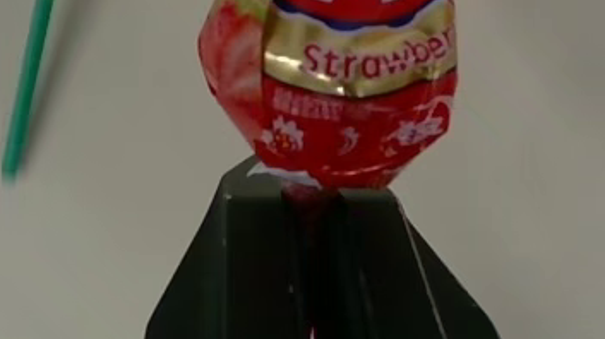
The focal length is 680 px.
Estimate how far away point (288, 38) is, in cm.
7.1
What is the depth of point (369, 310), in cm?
6.5
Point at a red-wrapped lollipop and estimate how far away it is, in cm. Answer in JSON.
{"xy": [329, 45], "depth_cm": 7.0}
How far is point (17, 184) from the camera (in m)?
0.205
